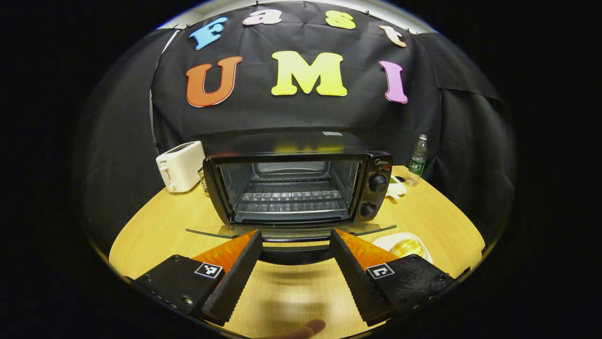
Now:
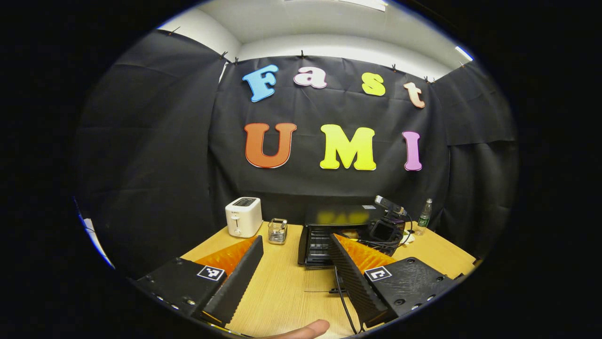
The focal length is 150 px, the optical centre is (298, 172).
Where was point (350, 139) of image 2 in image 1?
[310, 63]
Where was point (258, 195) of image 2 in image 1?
[202, 138]
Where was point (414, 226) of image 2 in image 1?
[404, 172]
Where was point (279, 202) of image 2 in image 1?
[225, 144]
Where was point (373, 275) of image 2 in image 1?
on the gripper
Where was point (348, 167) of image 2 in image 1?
[309, 92]
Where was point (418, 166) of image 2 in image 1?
[403, 99]
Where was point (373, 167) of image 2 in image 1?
[343, 93]
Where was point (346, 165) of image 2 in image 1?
[306, 90]
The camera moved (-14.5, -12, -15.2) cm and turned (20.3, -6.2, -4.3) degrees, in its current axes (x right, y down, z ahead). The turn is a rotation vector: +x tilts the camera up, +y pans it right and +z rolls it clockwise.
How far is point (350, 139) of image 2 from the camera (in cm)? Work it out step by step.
In image 1: (310, 63)
Lens distortion: too large to triangulate
Depth by eye ~ 76.8 cm
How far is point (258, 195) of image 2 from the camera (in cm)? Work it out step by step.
In image 1: (202, 138)
Lens distortion: too large to triangulate
Depth by eye ~ 80.0 cm
